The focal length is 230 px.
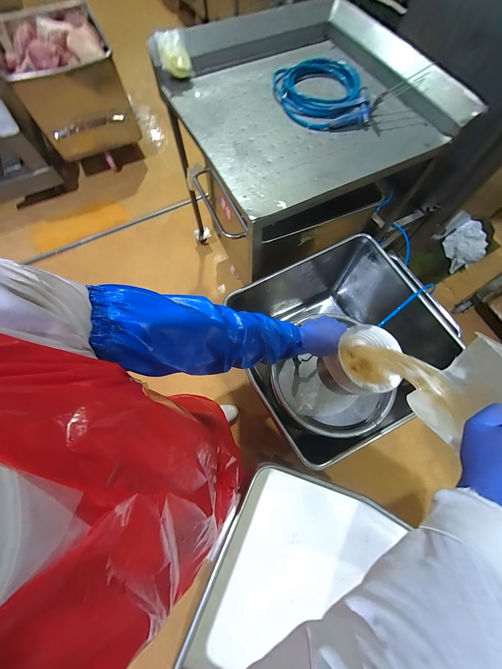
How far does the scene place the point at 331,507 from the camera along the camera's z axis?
863 millimetres

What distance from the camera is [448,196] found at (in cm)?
108.1

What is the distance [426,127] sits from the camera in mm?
853

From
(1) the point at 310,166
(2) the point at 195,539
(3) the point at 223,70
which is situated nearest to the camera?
(2) the point at 195,539

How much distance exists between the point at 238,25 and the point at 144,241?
126.2 centimetres

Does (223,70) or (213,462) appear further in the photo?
(223,70)

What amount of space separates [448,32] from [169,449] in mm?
1792

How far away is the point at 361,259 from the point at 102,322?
1.043 meters

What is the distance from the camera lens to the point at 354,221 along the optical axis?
3.555 ft

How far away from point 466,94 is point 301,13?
0.722 metres

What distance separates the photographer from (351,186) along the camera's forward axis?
0.769 meters

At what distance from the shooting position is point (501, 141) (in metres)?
0.879

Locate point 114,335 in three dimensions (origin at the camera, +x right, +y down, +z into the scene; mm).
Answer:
(-149, 2, 255)

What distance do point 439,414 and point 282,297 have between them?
797 mm

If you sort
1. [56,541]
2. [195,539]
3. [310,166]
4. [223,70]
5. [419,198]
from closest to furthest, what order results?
1. [56,541]
2. [195,539]
3. [310,166]
4. [223,70]
5. [419,198]

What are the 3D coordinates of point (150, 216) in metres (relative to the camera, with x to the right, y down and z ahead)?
(-0.775, -0.906, 1.807)

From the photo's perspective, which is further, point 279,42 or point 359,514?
point 279,42

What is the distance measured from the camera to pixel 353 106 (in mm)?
831

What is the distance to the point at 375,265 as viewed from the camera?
0.986m

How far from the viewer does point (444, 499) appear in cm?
24.6

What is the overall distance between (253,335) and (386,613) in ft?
1.104

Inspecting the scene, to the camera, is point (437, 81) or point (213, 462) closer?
point (213, 462)

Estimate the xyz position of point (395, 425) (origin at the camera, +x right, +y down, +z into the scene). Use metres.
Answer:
(0.443, 0.280, 0.719)
